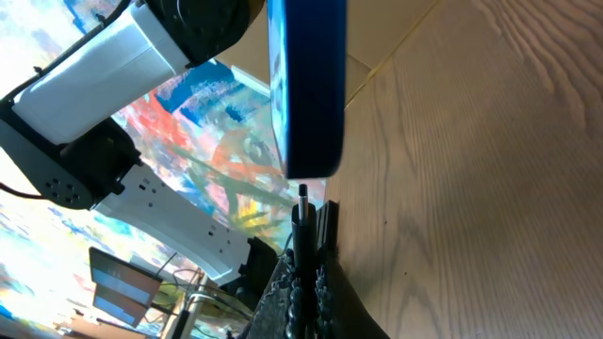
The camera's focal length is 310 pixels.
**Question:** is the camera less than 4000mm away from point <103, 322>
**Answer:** Yes.

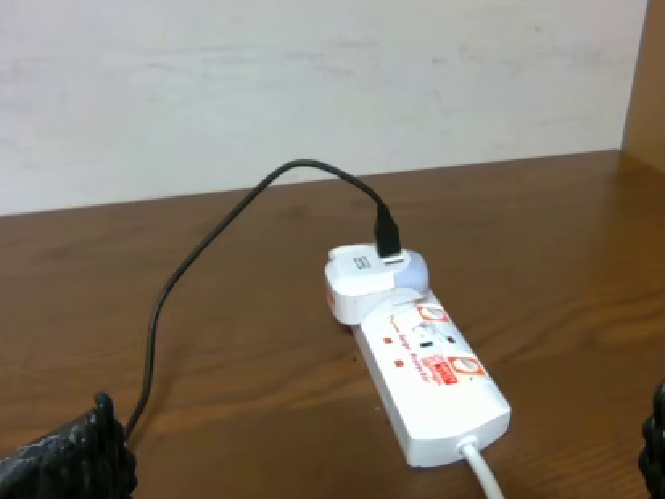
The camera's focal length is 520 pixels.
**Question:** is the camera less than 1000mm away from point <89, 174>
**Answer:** Yes.

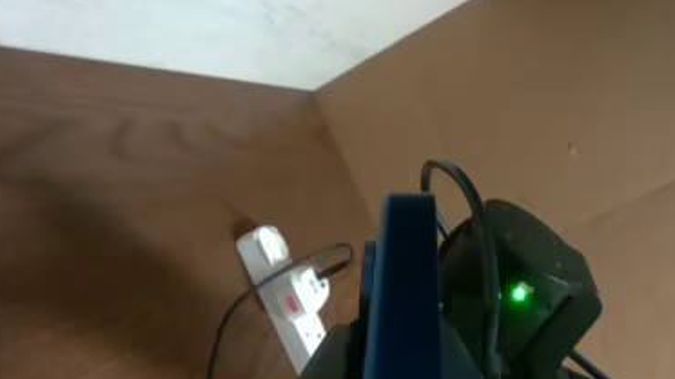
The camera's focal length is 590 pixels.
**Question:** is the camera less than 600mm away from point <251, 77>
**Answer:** No.

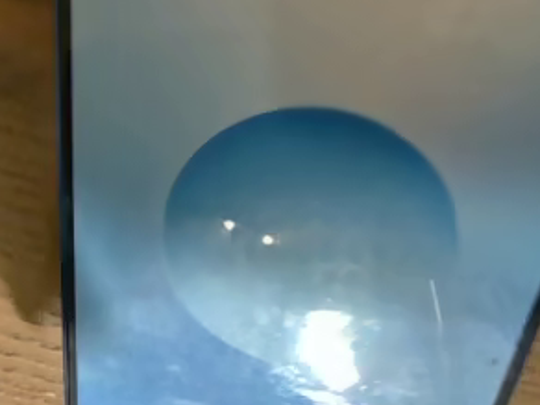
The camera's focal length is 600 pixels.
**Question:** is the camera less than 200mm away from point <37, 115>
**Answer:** Yes.

